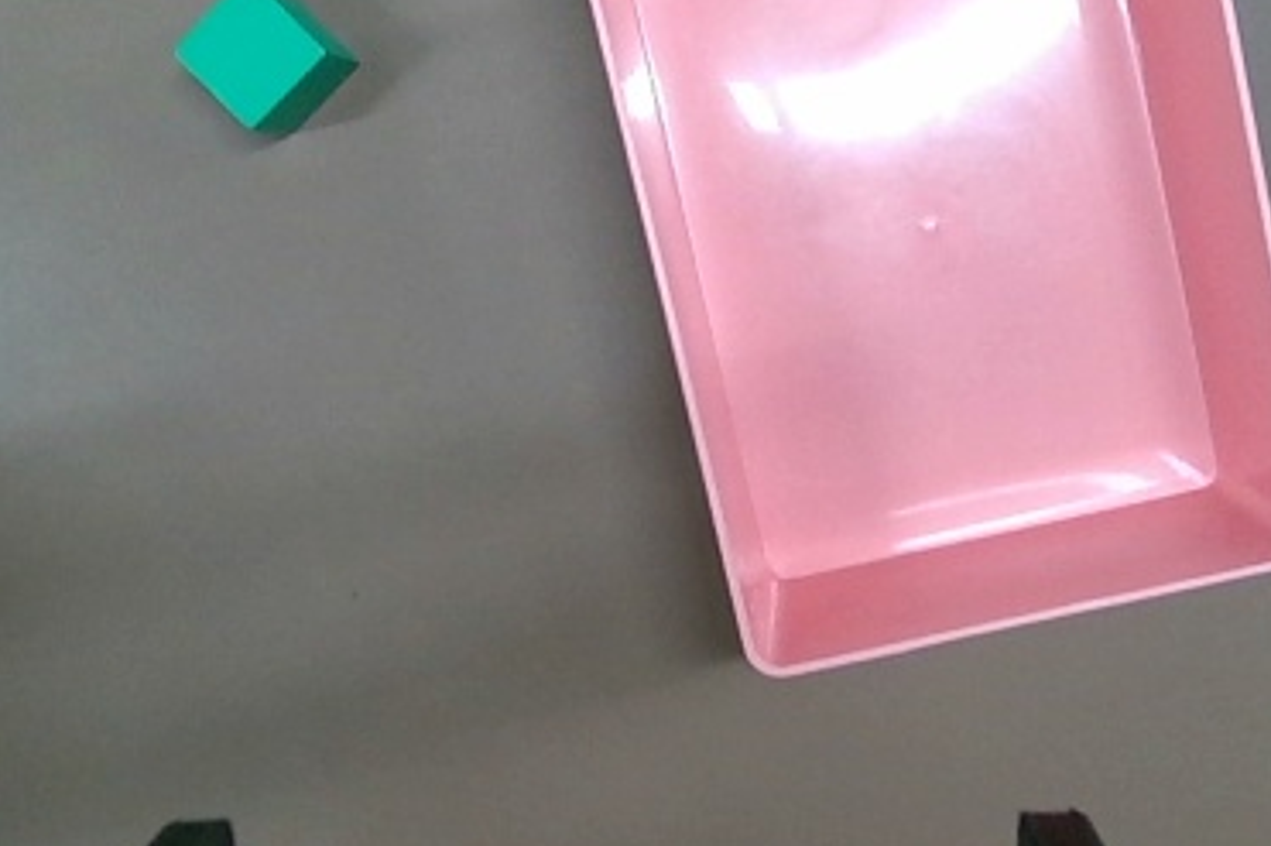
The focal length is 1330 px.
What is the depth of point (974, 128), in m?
0.615
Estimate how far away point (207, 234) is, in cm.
63.7
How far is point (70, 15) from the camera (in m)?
0.627
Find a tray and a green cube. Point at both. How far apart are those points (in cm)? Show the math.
Tray: pixel (926, 56), depth ≈ 61.2 cm
Green cube: pixel (265, 56), depth ≈ 57.4 cm
Difference in the image plane ≈ 29.3 cm
Depth difference = 61.2 − 57.4 = 3.8 cm
Total distance = √(difference in the image plane² + depth difference²) = √(29.3² + 3.8²) = 29.5 cm
